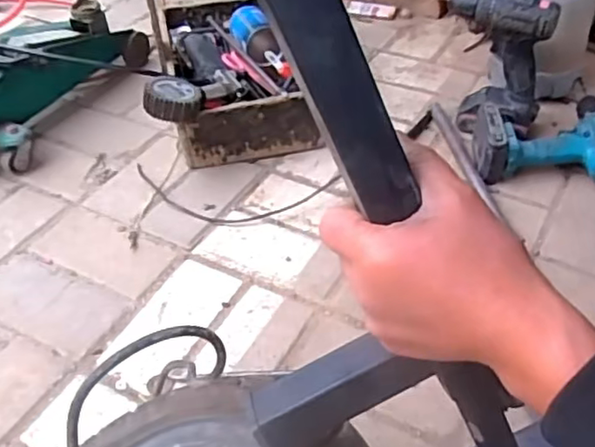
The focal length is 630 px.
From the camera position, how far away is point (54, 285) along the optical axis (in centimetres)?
76.9

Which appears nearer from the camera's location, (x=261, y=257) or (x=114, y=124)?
(x=261, y=257)

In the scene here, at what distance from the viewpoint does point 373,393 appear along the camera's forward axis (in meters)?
0.36

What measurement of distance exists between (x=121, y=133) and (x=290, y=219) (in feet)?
1.11

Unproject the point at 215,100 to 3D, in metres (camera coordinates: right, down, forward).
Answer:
(-0.114, -0.171, 0.885)

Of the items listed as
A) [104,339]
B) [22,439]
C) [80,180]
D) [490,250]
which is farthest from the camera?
[80,180]

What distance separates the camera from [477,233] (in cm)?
29.0

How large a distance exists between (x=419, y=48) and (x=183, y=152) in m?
0.50

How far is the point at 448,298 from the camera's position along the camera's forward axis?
11.37 inches

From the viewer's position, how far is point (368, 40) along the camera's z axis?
119.4 centimetres

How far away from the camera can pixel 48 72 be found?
961 millimetres

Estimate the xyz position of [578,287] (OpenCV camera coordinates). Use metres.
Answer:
(0.331, 0.076, 0.729)

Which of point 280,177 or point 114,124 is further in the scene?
point 114,124

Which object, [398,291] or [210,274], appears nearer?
[398,291]

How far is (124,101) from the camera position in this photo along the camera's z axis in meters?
1.07

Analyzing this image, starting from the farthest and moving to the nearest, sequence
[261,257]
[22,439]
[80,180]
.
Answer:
1. [80,180]
2. [261,257]
3. [22,439]

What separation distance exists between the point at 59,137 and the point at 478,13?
0.65 metres

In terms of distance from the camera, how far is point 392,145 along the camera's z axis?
294mm

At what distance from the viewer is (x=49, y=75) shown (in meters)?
0.96

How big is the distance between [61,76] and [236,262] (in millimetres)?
440

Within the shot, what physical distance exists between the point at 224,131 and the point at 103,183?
190mm

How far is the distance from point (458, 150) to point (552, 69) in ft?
0.85

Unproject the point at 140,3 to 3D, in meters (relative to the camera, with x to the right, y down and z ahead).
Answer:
(-0.319, -0.446, 1.303)
